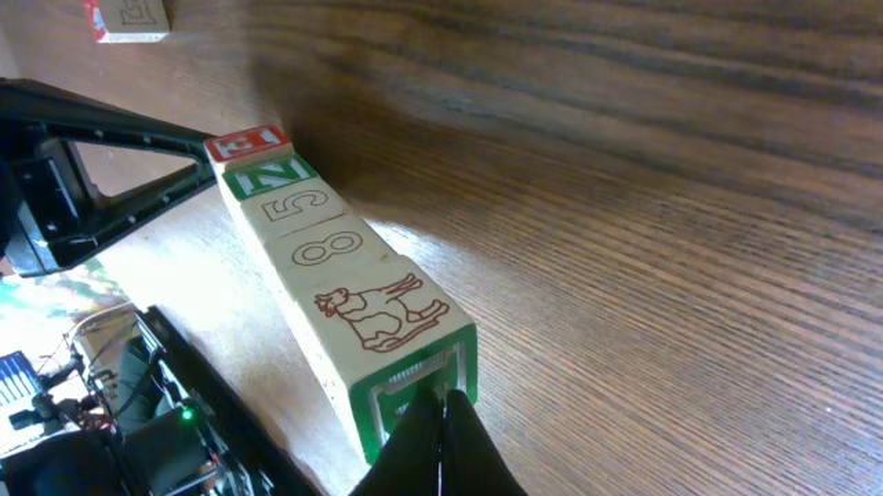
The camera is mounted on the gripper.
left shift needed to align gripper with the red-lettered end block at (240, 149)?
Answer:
yes
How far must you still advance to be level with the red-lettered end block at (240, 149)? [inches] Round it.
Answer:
approximately 4 in
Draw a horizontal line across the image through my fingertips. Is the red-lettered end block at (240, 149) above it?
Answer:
yes
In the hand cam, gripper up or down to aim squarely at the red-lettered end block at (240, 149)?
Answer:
up
